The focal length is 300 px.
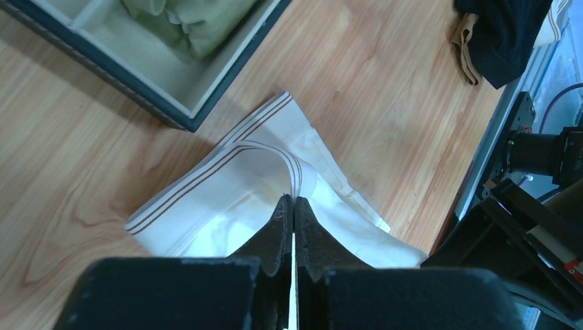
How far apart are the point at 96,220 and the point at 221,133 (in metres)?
0.094

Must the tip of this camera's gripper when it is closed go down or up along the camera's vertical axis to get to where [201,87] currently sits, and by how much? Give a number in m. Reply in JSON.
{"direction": "up", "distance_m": 0.063}

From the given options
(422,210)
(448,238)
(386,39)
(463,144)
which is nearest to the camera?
(448,238)

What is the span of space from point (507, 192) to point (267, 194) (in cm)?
16.8

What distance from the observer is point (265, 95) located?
0.228 m

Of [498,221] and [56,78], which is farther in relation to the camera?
[498,221]

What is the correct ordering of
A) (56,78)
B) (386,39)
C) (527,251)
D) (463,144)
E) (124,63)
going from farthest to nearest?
(463,144) → (386,39) → (527,251) → (56,78) → (124,63)

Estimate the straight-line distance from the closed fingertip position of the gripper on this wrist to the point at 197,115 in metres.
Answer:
0.068

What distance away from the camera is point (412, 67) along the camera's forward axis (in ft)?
1.054

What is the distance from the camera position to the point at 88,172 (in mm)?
171

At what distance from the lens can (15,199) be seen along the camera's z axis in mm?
155

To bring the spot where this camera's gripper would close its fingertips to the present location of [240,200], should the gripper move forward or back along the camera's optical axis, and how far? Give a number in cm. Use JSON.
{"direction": "forward", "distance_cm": 6.7}

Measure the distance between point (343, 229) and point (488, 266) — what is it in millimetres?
105

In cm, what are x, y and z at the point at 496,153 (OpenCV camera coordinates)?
(31.2, -2.2, 46.0)

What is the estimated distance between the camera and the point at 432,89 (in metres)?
0.347

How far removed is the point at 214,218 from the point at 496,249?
0.657 ft

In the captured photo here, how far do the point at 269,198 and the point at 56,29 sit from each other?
0.501 ft

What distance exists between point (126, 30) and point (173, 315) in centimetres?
18.6

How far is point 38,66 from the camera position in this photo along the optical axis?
0.499 feet

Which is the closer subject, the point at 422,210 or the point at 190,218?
the point at 190,218

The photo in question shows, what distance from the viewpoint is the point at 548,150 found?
42.4 cm

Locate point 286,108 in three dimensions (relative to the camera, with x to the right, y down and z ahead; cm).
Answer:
(-0.8, -4.6, 23.5)

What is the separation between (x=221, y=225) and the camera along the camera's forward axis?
21.4cm

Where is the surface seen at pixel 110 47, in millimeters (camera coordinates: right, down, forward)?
(-104, -67, 164)

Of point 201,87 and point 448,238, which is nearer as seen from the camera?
point 201,87

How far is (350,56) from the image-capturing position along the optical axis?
0.270 m

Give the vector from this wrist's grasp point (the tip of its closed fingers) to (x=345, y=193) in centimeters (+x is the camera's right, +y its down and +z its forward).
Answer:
(4.8, 0.7, 13.5)
